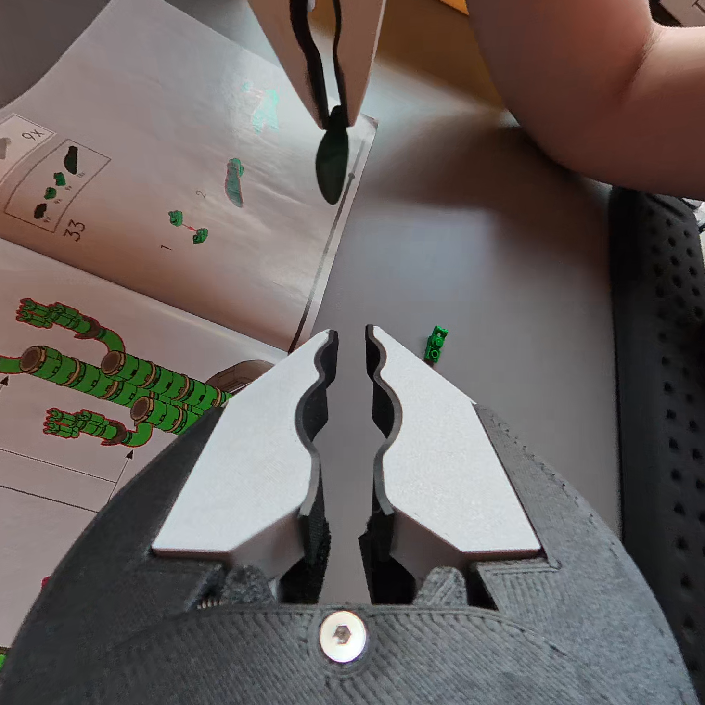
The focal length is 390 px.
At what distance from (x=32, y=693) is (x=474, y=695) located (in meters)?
0.055

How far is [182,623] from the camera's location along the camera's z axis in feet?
0.165

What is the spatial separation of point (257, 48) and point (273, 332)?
0.681ft

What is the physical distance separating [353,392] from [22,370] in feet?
0.488

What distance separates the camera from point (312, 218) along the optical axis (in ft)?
0.799

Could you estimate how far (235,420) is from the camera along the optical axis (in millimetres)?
91

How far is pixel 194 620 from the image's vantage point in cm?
5.1

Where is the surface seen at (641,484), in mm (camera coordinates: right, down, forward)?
(192, 89, 254)

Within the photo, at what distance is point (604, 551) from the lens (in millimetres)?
62

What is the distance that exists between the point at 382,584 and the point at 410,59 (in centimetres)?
38.5

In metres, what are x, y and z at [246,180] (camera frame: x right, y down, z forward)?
(-0.063, -0.102, 0.235)

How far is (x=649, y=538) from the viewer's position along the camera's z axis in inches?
9.40

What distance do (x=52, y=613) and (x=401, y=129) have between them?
1.078 feet

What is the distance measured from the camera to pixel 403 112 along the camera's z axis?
1.003 feet

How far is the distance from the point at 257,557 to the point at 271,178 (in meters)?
0.229

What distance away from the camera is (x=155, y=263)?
19.5 centimetres

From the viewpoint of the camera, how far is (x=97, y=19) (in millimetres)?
235

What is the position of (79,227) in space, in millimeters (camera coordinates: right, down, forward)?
(-129, -58, 186)
